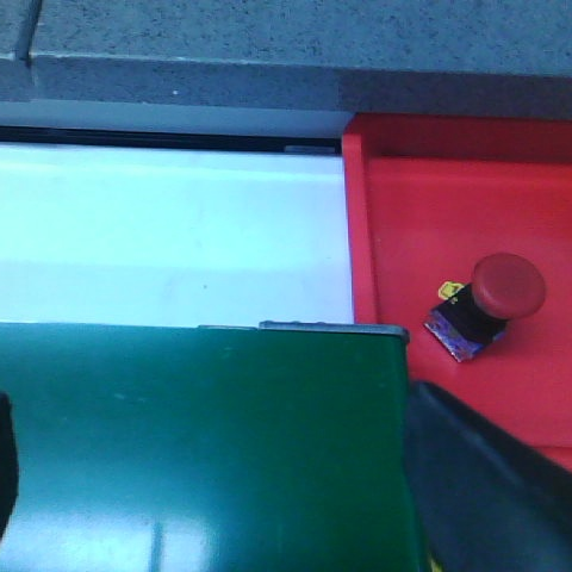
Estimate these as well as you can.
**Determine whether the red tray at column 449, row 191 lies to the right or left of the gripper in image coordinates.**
right

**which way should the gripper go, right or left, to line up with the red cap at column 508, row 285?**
right

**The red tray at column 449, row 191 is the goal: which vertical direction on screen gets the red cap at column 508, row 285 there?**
up

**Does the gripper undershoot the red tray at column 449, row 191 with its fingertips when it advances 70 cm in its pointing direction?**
No.

